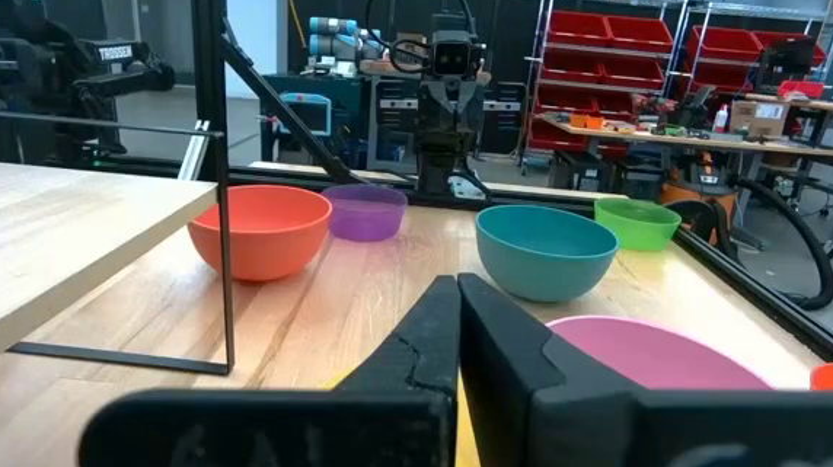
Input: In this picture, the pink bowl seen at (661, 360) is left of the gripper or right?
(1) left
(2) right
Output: 2
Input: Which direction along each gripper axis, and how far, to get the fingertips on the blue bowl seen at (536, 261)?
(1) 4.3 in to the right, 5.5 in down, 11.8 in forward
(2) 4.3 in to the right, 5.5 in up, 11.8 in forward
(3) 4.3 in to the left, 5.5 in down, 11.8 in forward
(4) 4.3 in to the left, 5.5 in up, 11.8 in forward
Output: 1
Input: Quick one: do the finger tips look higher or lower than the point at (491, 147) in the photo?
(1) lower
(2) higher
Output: 1
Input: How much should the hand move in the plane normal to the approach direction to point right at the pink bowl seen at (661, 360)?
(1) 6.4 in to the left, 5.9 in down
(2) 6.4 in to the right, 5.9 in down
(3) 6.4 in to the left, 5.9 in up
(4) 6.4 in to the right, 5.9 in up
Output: 2
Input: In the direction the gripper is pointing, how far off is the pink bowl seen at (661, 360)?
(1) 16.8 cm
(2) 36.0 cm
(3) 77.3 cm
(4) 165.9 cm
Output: 1
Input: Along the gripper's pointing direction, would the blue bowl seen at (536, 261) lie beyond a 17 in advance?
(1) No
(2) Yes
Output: 1
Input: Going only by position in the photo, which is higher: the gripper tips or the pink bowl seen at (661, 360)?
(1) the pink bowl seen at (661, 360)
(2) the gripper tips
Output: 2
